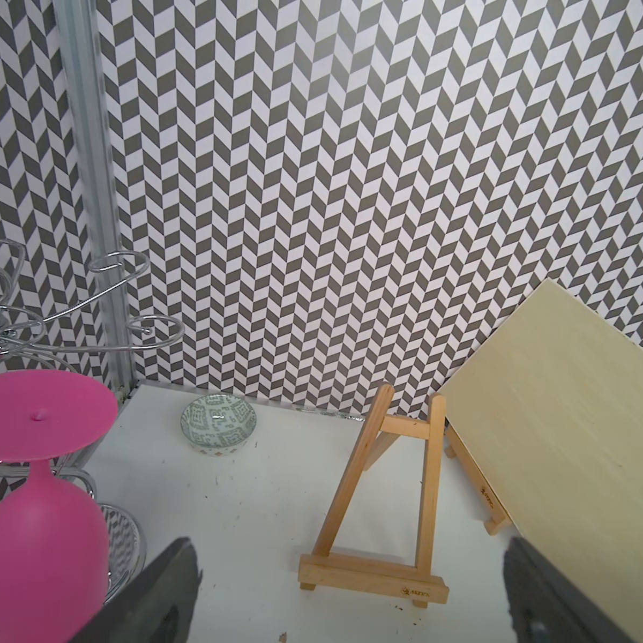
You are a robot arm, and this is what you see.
Width-wise, the patterned bowl comes in at 12.3 cm.
The patterned bowl sits 64.7 cm from the camera.
Between the small wooden easel and the upturned pink goblet, the lens is nearest to the upturned pink goblet.
The z-distance from the camera to the pale board is 48.2 cm.
A straight line from the pale board @ (594, 456) to the patterned bowl @ (219, 424) would be 57.0 cm long.
